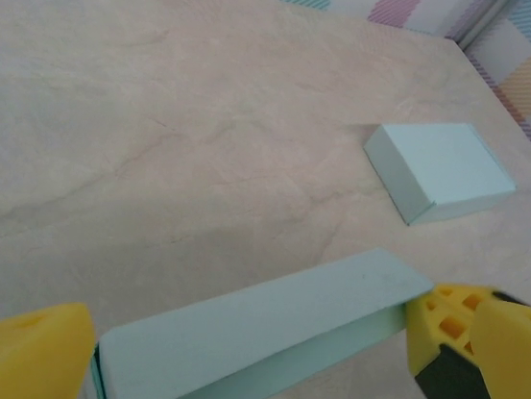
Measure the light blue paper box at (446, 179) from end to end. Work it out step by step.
Real size: about 11.6 cm
Endpoints: (414, 124), (466, 214)
Size in the image = sqrt((466 - 414)^2 + (214 - 124)^2) = 104 px
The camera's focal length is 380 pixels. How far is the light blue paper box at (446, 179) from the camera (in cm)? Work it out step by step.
Depth = focal length * real size / size in the image = 380 * 11.6 / 104 = 42.4 cm
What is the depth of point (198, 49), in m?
0.418
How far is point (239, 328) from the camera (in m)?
0.146
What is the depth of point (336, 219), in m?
0.355
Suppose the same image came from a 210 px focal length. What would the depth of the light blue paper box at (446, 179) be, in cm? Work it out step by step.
Depth = focal length * real size / size in the image = 210 * 11.6 / 104 = 23.4 cm
